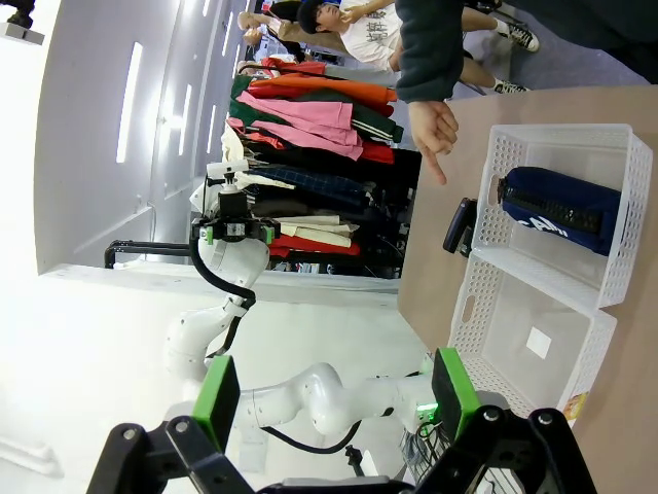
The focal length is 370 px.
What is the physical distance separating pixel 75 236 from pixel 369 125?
7.153 feet

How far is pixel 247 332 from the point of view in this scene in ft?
6.594

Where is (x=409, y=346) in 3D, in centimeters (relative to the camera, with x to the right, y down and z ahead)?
(48.7, 56.6, 220.6)

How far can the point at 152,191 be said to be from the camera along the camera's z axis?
3.916 meters

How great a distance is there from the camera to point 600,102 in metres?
0.390

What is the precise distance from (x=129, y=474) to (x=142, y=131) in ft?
13.104

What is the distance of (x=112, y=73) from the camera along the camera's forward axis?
2451mm

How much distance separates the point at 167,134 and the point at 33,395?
10.999 ft

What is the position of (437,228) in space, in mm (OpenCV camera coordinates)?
(260, -61, 879)

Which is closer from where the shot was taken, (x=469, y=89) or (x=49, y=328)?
(x=49, y=328)

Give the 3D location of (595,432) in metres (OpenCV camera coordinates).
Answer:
(0.349, 0.235, 0.359)

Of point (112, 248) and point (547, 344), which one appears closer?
point (547, 344)

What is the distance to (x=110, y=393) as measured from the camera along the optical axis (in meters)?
1.884

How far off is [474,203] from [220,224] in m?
0.490

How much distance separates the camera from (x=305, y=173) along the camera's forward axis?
1.882 metres

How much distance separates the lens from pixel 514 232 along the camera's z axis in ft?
1.940

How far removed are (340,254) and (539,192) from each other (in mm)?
1869

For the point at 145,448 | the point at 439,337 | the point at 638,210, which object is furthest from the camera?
the point at 439,337

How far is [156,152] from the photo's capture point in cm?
386.8

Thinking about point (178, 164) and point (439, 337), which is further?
point (178, 164)

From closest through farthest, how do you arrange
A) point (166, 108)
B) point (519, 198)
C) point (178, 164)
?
point (519, 198) < point (166, 108) < point (178, 164)

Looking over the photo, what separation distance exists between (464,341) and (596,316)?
0.325 metres

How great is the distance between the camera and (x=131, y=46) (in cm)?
264.8
